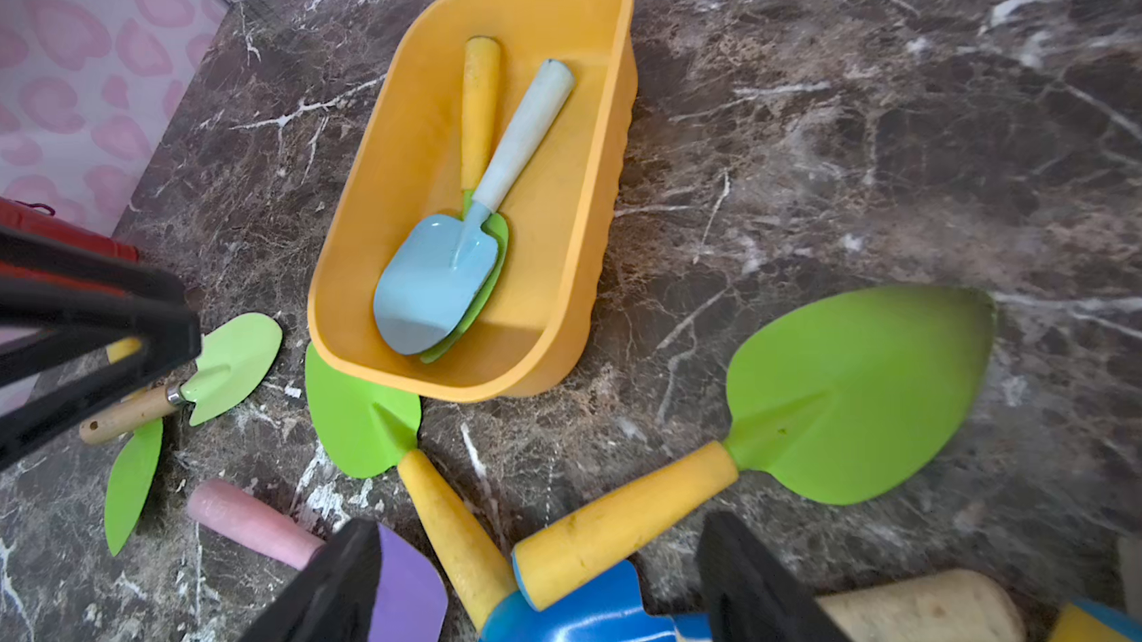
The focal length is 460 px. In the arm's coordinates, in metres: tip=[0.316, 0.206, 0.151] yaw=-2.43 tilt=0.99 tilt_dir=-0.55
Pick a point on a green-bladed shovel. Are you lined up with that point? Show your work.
Green-bladed shovel: at (857, 390)
Spot straight below the gripper: (651, 536)
Error right in the picture ~ 0.088 m
Error up in the picture ~ 0.051 m
Picture right, in the arm's axes = (cos(yaw), sin(yaw)) = (cos(-2.43), sin(-2.43)) = (-0.757, -0.653)
Picture up, in the arm's axes = (-sin(yaw), cos(yaw)) = (0.653, -0.757)
Move = error right * picture right + error up * picture up = 0.088 * (-0.757, -0.653) + 0.051 * (0.653, -0.757) = (-0.033, -0.096) m
Target = tip + move = (0.316, 0.206) + (-0.033, -0.096) = (0.283, 0.110) m
Distance to move = sqrt((-0.033)**2 + (-0.096)**2) = 0.102 m
Lined up (within 0.02 m)? 0.102 >= 0.02, so no
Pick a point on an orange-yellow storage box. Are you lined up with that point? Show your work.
Orange-yellow storage box: at (590, 213)
Spot straight below the gripper: (651, 536)
Error right in the picture ~ -0.004 m
Error up in the picture ~ 0.121 m
Picture right, in the arm's axes = (cos(yaw), sin(yaw)) = (cos(-2.43), sin(-2.43)) = (-0.757, -0.653)
Picture up, in the arm's axes = (-sin(yaw), cos(yaw)) = (0.653, -0.757)
Move = error right * picture right + error up * picture up = -0.004 * (-0.757, -0.653) + 0.121 * (0.653, -0.757) = (0.082, -0.089) m
Target = tip + move = (0.316, 0.206) + (0.082, -0.089) = (0.398, 0.117) m
Distance to move = sqrt(0.082**2 + (-0.089)**2) = 0.121 m
Lined up (within 0.02 m)? 0.121 >= 0.02, so no
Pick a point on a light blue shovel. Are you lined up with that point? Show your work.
Light blue shovel: at (433, 287)
Spot straight below the gripper: (651, 536)
Error right in the picture ~ -0.117 m
Error up in the picture ~ 0.126 m
Picture right, in the arm's axes = (cos(yaw), sin(yaw)) = (cos(-2.43), sin(-2.43)) = (-0.757, -0.653)
Picture up, in the arm's axes = (-sin(yaw), cos(yaw)) = (0.653, -0.757)
Move = error right * picture right + error up * picture up = -0.117 * (-0.757, -0.653) + 0.126 * (0.653, -0.757) = (0.171, -0.019) m
Target = tip + move = (0.316, 0.206) + (0.171, -0.019) = (0.487, 0.187) m
Distance to move = sqrt(0.171**2 + (-0.019)**2) = 0.172 m
Lined up (within 0.02 m)? 0.172 >= 0.02, so no
